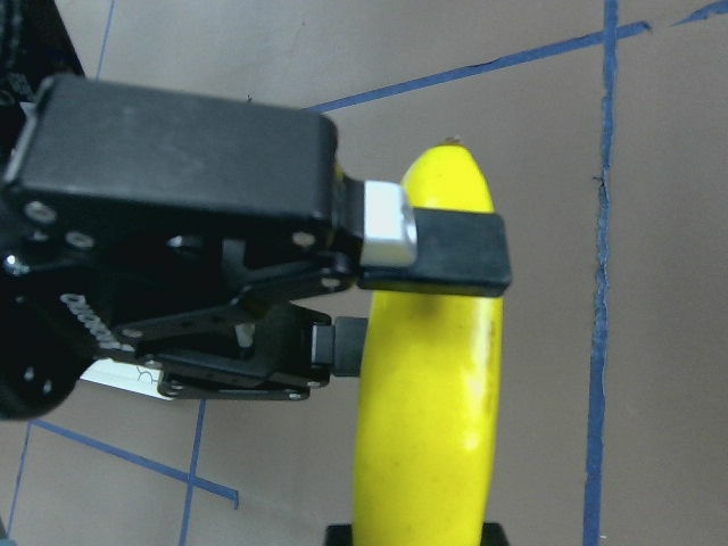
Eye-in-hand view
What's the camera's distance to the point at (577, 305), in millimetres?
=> roughly 362 millimetres
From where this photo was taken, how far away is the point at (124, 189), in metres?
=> roughly 0.093 metres
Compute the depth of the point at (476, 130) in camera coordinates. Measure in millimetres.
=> roughly 435 millimetres
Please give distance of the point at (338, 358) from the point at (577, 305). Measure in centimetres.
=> roughly 22.5 centimetres
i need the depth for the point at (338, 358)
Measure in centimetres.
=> roughly 20.1 centimetres
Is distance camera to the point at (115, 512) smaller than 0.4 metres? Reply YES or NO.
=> NO
